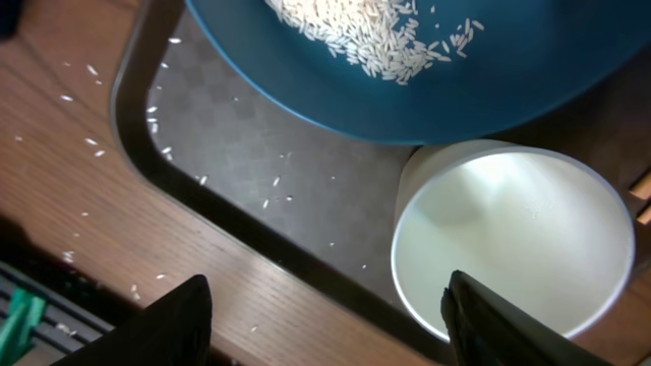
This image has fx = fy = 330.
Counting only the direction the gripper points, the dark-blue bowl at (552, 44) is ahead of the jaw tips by 82 millimeters.
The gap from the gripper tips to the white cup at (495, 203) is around 134 millimeters.
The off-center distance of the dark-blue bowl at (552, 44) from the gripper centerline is 99 millimeters to the right.
